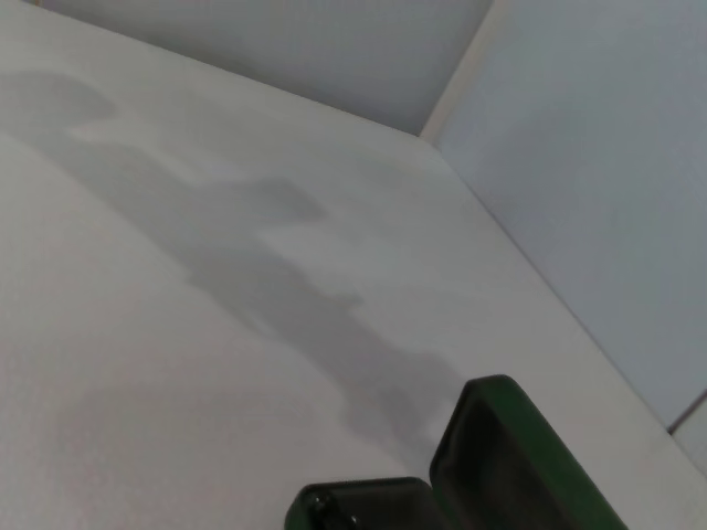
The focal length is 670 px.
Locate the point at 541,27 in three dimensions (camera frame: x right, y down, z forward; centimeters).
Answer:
(14.7, -19.6, 54.9)

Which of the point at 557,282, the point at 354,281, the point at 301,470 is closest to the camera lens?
the point at 301,470

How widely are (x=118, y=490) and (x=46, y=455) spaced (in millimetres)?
25

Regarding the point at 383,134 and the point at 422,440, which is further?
the point at 383,134

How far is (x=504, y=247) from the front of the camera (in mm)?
538

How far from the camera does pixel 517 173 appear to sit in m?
0.555

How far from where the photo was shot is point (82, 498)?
0.689ft

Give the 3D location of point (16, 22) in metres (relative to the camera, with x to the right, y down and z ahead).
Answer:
(-0.228, -0.162, 0.447)

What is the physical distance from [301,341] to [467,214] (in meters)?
0.277

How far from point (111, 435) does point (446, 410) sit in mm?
166

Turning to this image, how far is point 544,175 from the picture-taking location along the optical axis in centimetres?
52.9

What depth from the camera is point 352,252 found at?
16.43 inches

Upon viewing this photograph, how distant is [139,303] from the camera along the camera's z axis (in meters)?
0.291

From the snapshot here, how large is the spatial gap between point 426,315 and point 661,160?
0.189 meters

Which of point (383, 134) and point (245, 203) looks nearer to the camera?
point (245, 203)

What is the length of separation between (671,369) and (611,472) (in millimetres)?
97

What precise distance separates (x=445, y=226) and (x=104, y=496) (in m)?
0.353

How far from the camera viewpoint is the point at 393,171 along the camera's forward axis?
559 mm

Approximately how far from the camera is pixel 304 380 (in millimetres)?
302

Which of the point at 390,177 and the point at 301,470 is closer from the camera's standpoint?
the point at 301,470

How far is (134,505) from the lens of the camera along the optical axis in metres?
0.216

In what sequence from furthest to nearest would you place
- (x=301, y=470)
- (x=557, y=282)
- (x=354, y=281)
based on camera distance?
(x=557, y=282), (x=354, y=281), (x=301, y=470)

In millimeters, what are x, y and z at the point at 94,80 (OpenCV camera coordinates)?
(-171, -120, 434)
